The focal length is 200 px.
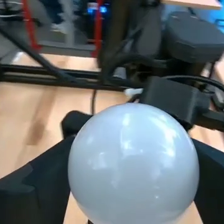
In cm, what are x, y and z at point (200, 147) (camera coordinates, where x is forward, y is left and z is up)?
(8.8, -3.8, -1.5)

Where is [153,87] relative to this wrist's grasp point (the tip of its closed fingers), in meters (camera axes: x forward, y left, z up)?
(0.070, -0.024, 0.040)

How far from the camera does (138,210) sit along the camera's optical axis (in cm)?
7.6

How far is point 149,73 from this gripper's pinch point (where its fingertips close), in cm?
16.6

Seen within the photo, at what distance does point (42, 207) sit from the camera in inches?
2.57

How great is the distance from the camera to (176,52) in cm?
20.1

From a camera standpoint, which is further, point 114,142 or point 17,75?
point 17,75

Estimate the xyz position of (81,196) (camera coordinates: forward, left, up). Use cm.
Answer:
(8.3, 1.2, -3.4)

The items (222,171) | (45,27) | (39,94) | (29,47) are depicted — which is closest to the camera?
(222,171)

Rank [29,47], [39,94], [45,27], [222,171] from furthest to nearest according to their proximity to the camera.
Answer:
[45,27] → [39,94] → [29,47] → [222,171]

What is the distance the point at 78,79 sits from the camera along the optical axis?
70.3 centimetres

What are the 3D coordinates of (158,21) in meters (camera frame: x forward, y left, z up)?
(0.305, -0.070, 0.136)

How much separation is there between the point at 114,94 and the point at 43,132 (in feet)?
0.868

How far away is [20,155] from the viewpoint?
0.506 m

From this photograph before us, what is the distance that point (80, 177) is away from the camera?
82 millimetres

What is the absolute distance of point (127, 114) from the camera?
89 millimetres

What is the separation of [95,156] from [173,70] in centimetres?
16.8

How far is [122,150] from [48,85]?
663mm

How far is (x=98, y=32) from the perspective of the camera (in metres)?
2.264

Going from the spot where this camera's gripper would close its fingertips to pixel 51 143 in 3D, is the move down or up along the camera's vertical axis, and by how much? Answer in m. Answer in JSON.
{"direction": "down", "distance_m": 0.064}

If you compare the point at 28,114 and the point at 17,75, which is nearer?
the point at 28,114

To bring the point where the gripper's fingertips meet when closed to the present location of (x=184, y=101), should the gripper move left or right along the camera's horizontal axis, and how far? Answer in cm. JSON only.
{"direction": "right", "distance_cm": 4.9}

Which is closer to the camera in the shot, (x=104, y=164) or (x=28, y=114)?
(x=104, y=164)

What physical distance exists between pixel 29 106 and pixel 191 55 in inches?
21.21

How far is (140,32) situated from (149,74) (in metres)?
0.078

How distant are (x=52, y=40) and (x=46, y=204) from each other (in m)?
2.717

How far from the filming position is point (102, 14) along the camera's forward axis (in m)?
2.222
